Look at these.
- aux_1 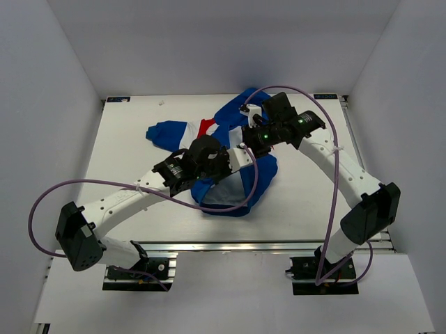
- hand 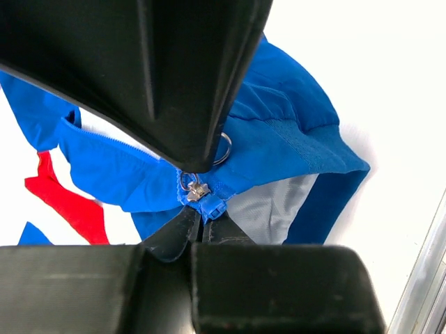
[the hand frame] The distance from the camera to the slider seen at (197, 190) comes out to 0.123 m.
